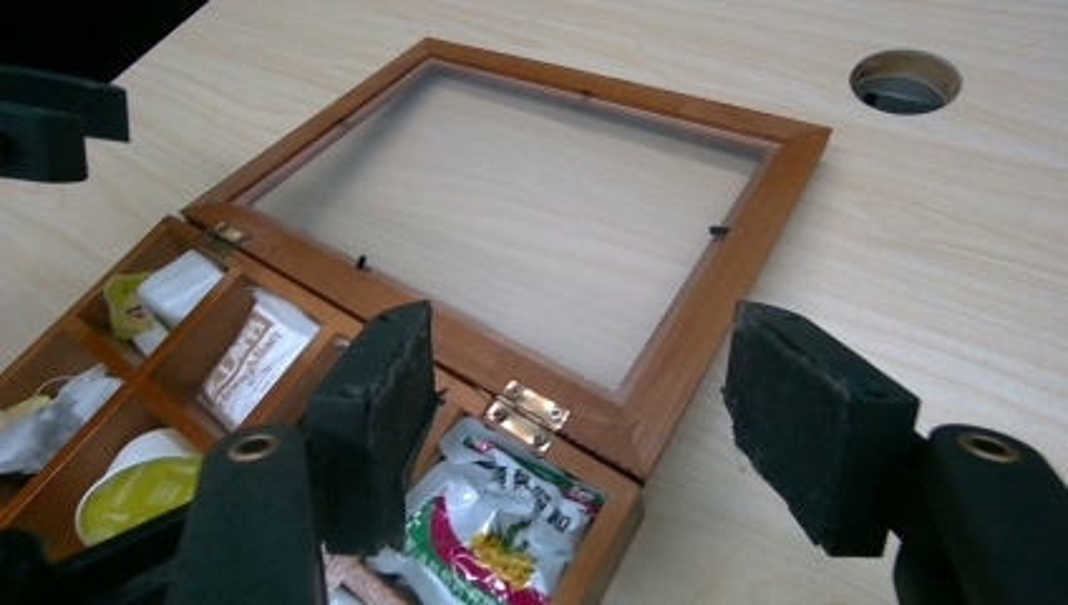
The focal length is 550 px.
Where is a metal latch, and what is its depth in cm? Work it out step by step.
Position in the image: (527, 414)
Endpoints: (498, 396), (555, 434)
Span in pixels = sqrt((555 - 498)^2 + (434 - 396)^2) = 69 px
Real span ≈ 2.2 cm
Depth = focal length * real span / span in pixels = 550 * 2.2 / 69 = 17.5 cm
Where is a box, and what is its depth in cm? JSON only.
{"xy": [540, 195], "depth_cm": 29.2}
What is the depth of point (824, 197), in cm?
25.6
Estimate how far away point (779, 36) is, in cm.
31.5
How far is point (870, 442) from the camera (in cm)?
6.8
